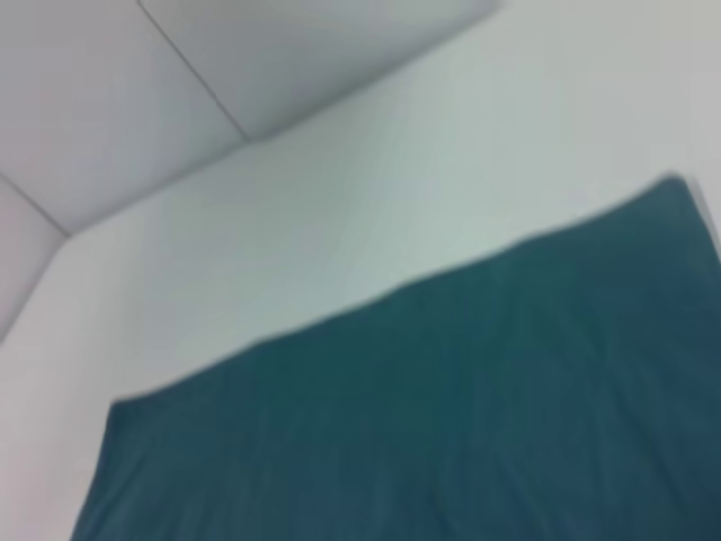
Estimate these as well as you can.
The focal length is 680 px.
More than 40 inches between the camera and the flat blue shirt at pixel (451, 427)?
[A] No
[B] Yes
A
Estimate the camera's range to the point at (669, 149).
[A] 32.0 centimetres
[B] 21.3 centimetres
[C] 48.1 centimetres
C
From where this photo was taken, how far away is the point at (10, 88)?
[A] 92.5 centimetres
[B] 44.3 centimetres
A
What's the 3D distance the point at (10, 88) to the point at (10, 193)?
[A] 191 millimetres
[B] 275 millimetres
A
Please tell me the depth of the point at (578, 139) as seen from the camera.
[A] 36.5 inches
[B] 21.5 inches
B
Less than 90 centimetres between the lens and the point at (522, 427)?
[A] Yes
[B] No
A
